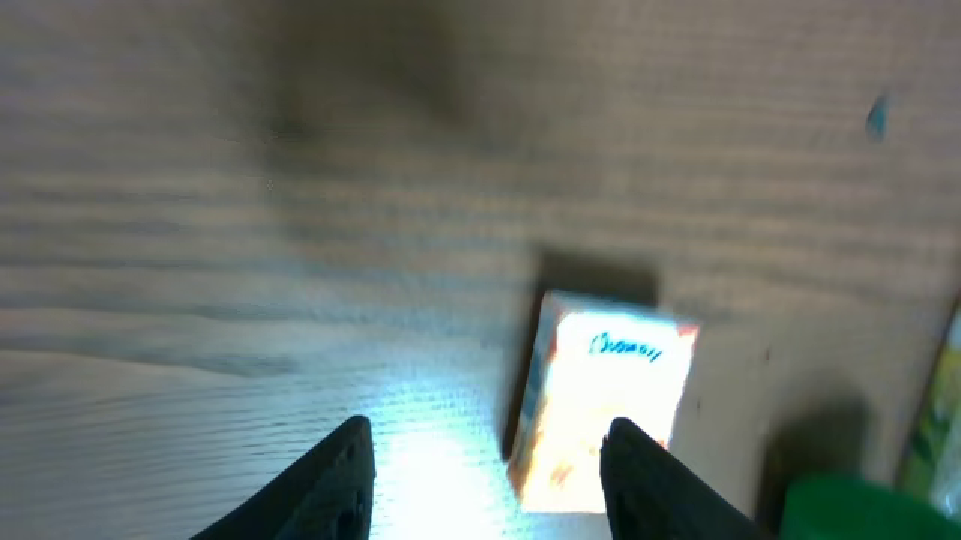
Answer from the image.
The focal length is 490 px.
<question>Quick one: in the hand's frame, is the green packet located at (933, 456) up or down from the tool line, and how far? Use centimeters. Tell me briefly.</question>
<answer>Shift 11.2 cm down.</answer>
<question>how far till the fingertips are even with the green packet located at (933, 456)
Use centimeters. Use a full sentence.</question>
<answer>Along where the gripper points, the separation between its tips and the green packet located at (933, 456) is 10.1 cm.</answer>
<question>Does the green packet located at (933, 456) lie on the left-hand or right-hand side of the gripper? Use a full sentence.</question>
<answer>Measured against the claw, the green packet located at (933, 456) lies right.</answer>
